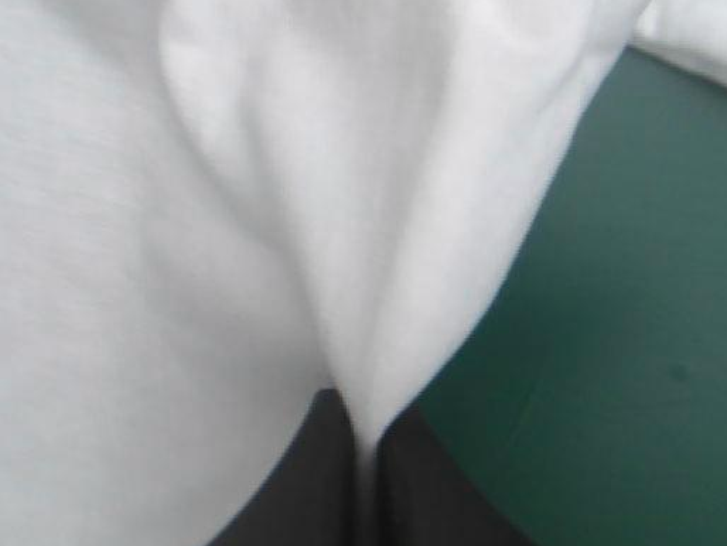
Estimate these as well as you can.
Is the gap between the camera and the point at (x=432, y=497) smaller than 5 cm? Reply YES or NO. NO.
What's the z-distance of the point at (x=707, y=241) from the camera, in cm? Approximately 16.7 cm.
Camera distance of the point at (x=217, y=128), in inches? Approximately 5.9 in.
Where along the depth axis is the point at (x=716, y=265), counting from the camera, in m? Approximately 0.168 m.
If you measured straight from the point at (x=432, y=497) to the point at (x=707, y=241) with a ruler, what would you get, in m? Approximately 0.115 m.
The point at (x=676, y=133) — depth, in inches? Approximately 6.4 in.
